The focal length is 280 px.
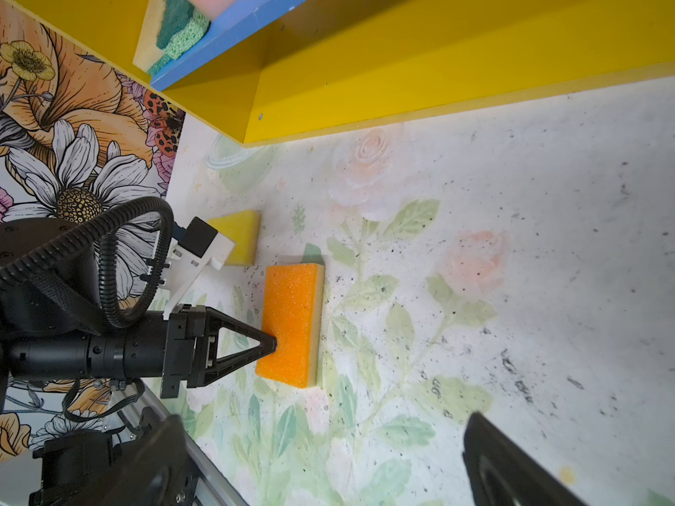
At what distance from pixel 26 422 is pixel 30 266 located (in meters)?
0.642

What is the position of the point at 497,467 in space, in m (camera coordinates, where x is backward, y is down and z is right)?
(-0.074, 0.053, 0.042)

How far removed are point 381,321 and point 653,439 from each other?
6.41 inches

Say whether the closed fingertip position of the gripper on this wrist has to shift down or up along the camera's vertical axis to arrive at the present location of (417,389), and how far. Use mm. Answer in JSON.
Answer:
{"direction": "down", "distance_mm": 45}

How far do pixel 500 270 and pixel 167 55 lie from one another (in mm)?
364

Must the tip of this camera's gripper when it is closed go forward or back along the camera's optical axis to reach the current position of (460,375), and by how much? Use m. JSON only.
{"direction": "forward", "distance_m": 0.114}

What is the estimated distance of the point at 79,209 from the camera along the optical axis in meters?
0.552

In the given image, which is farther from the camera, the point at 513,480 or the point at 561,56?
the point at 561,56

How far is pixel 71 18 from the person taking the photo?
0.922 feet

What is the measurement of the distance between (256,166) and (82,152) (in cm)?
41.3

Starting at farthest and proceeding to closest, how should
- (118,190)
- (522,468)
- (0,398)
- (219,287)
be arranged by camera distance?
(118,190), (219,287), (0,398), (522,468)

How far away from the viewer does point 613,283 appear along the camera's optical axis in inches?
6.71

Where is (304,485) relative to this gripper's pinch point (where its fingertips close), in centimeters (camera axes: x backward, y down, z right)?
(-16.9, 15.3, -2.6)

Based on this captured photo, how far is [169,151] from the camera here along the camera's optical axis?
2.211 feet

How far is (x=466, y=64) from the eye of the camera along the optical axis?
243 millimetres

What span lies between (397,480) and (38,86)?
2.597 feet

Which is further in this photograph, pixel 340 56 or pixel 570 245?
pixel 340 56

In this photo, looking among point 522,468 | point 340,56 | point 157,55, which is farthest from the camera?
point 340,56

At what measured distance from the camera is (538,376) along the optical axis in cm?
18.0

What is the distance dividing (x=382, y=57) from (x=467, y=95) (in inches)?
4.33

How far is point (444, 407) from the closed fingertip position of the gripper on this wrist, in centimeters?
15.0

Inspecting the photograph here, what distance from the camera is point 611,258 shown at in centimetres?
17.3

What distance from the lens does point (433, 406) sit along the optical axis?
0.691 ft

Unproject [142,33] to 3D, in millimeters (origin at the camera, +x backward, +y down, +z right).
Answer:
(-314, -225, -215)

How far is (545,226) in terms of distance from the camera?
19.6cm

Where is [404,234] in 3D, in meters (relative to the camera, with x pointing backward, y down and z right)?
(-0.255, -0.014, 0.059)

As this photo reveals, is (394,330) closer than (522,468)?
No
